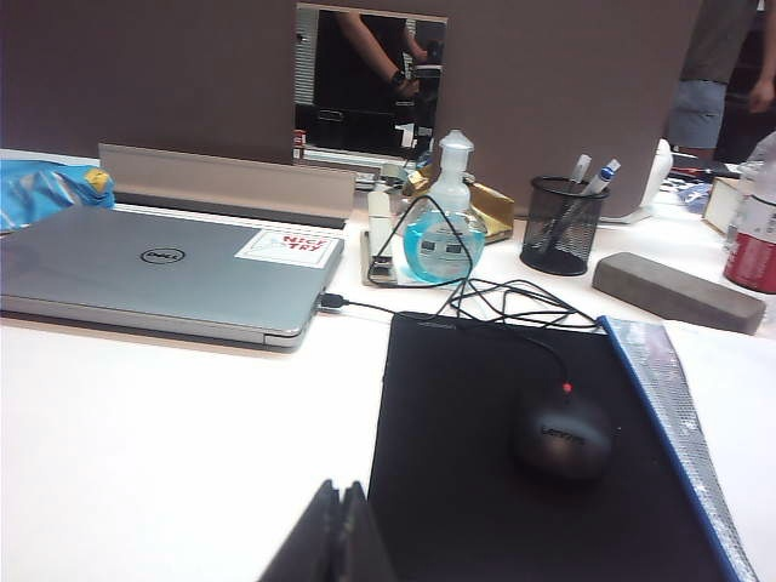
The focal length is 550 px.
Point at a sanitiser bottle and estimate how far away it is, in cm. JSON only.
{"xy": [445, 238], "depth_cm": 58.0}
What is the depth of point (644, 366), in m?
0.453
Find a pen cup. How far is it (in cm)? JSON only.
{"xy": [564, 226], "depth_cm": 65.8}
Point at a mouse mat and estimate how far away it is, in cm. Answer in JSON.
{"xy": [521, 474], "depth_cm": 34.5}
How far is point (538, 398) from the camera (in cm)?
37.6
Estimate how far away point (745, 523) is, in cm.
31.5
